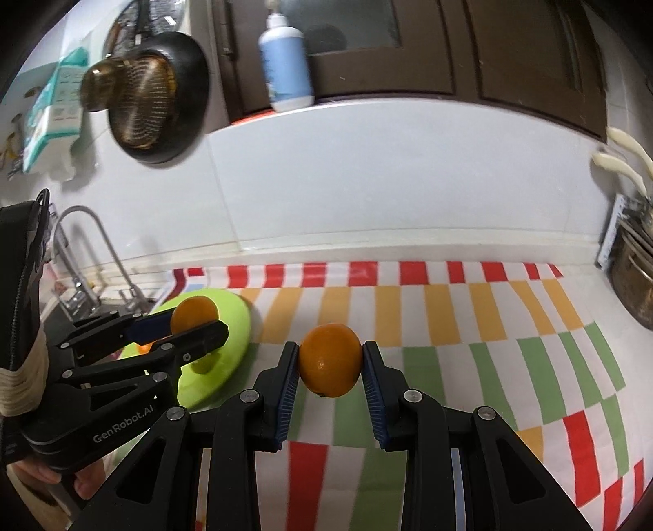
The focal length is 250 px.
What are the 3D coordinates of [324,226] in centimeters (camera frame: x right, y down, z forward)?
(-0.9, -8.1, 36.5)

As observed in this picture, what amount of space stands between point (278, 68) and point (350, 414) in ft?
1.331

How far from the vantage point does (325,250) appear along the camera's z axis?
37.3cm

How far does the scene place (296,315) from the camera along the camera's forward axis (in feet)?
1.071

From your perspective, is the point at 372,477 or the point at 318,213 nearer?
the point at 372,477

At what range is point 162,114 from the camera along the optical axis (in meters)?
0.227

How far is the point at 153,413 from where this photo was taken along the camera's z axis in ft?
0.241

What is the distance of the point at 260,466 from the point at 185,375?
0.492ft

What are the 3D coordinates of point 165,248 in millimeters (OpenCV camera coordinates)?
(-332, -64, 424)

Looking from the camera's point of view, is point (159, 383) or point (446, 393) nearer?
point (159, 383)

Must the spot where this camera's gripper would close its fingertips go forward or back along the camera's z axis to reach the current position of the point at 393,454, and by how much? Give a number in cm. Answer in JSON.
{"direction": "forward", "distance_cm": 4.1}

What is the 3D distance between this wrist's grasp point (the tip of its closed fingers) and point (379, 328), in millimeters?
171

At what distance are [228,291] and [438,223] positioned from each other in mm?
326

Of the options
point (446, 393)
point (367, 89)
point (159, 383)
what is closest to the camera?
point (159, 383)

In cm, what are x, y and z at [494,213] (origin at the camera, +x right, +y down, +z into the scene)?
(24.8, -10.2, 31.3)

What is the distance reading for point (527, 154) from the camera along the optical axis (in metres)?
0.244

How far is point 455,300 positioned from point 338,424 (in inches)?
8.51

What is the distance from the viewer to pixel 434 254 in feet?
1.149

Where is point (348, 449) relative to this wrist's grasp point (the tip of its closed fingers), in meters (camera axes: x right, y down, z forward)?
(0.014, 0.108, 0.052)

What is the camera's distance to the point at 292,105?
27.0cm

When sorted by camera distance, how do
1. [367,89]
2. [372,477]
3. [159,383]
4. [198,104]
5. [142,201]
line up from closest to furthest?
[159,383] < [372,477] < [198,104] < [367,89] < [142,201]

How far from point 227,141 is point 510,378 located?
45.9 centimetres

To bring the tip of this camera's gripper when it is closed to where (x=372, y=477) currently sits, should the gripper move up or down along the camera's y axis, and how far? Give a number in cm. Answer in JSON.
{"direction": "down", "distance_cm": 12.3}

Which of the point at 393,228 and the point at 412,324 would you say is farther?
the point at 393,228

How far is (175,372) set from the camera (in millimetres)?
103

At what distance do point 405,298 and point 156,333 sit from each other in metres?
0.285

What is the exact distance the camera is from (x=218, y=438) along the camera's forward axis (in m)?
0.052
